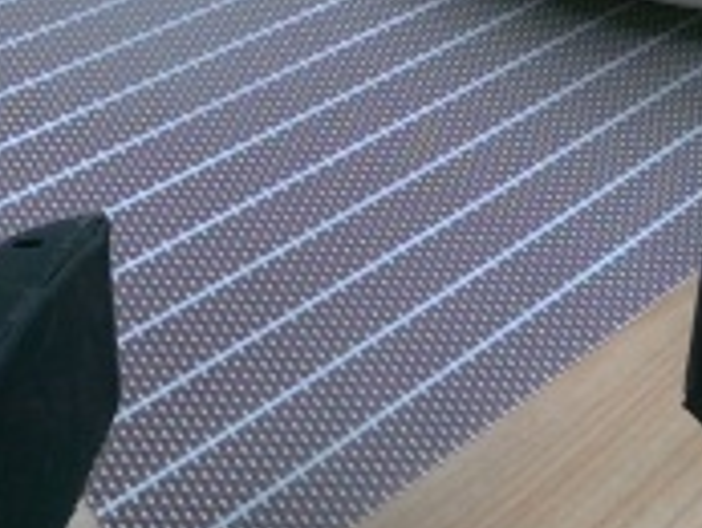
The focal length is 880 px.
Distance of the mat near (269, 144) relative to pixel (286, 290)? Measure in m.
Best guess: 0.035 m.
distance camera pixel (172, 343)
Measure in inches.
It's 6.4 in away.
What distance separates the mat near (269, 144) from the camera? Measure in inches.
The camera is 7.4 in from the mat near (269, 144).
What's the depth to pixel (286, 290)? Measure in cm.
Depth: 17.0 cm.
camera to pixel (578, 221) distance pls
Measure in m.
Around 0.189 m.
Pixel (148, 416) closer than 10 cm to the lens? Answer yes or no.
no
